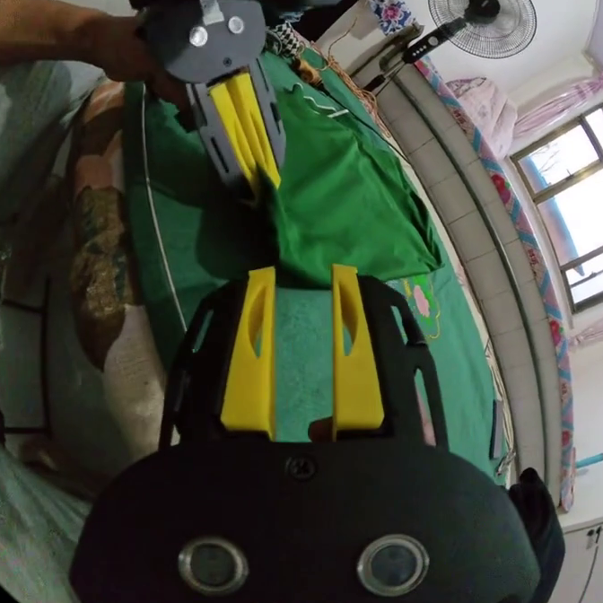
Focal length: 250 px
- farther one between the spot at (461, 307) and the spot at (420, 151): the spot at (420, 151)
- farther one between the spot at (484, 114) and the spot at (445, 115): the spot at (484, 114)
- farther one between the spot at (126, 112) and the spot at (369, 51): the spot at (369, 51)
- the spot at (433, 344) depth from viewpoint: 534 millimetres
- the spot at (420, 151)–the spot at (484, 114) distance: 1218 millimetres
